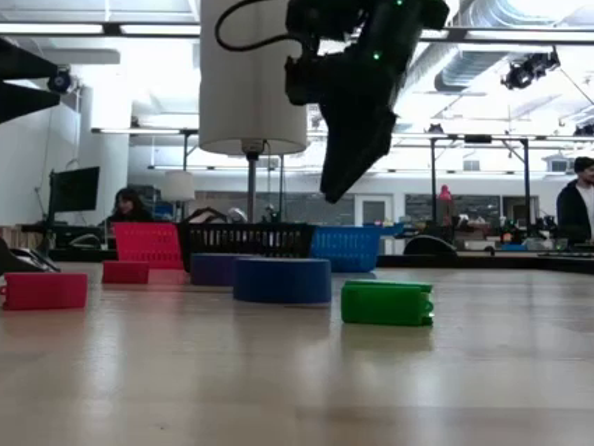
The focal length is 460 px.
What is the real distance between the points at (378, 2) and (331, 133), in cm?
14.5
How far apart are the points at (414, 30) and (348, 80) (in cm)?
12.7
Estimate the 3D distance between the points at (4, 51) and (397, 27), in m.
0.358
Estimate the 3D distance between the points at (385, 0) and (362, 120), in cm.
13.2
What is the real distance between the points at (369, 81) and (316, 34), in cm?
14.6
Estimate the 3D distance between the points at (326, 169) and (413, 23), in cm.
16.4
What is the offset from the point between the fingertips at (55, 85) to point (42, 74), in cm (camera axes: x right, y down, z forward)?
0.2, -0.3, -3.1
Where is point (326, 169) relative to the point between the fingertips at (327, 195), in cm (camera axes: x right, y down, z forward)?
-0.5, -2.3, -2.3
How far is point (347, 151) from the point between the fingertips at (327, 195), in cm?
5.0
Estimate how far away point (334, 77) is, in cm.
35.9
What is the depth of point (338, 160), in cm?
40.9
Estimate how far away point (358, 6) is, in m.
0.446
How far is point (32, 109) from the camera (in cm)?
46.1
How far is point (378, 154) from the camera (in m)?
0.463
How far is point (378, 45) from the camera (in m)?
0.425
